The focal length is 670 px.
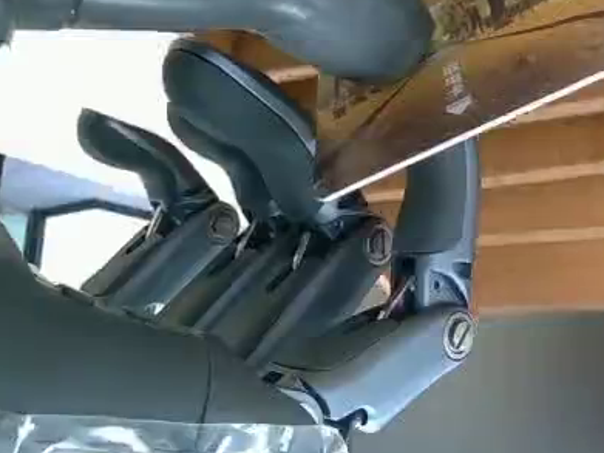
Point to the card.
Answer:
[487, 56]

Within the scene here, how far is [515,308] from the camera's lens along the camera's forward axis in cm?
22.5

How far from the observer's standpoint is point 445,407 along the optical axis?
28.5 cm

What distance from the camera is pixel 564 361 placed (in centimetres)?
26.4

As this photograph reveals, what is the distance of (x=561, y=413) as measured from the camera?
10.14 inches

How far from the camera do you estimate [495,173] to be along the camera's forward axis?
18.8 centimetres

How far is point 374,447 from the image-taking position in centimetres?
29.6
